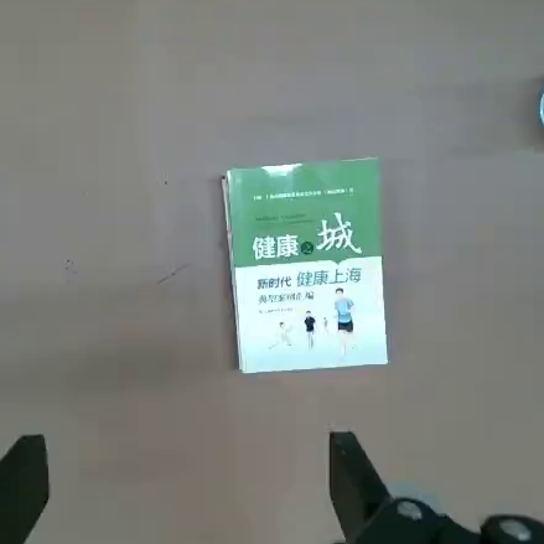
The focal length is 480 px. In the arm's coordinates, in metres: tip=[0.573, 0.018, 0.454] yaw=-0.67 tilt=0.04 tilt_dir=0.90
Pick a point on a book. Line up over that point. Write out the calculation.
Book: pixel (304, 224)
Spot straight below the gripper: (213, 284)
Error right in the picture ≈ 0.106 m
Error up in the picture ≈ 0.072 m
Picture right, in the arm's axes = (cos(yaw), sin(yaw)) = (cos(-0.67), sin(-0.67)) = (0.784, -0.621)
Picture up, in the arm's axes = (-sin(yaw), cos(yaw)) = (0.621, 0.784)
Move = error right × picture right + error up × picture up = 0.106 × (0.784, -0.621) + 0.072 × (0.621, 0.784) = (0.128, -0.009) m
Goal = tip + move = (0.573, 0.018) + (0.128, -0.009) = (0.701, 0.009) m
Distance to move = √(0.128² + (-0.009)²) = 0.128 m
Lined up to begin with (within 0.02 m)? 0.128 ≥ 0.02, so no
